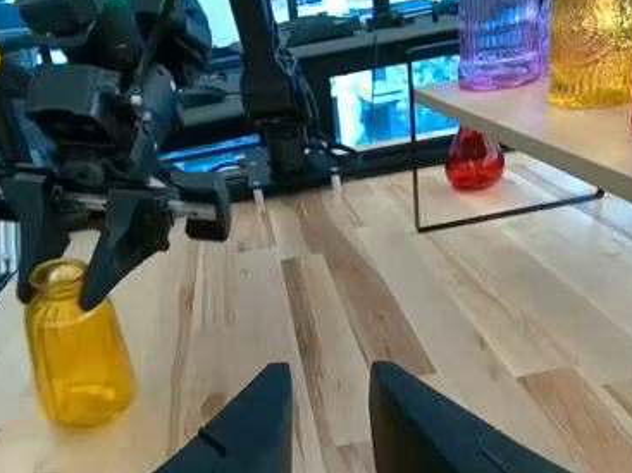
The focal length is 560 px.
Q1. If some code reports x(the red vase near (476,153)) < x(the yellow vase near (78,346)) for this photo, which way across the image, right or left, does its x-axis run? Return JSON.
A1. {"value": "left"}

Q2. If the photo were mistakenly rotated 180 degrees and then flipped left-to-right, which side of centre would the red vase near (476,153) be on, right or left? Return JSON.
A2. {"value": "right"}

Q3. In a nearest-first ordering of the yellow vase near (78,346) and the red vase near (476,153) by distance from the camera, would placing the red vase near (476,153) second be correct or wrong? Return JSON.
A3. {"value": "correct"}

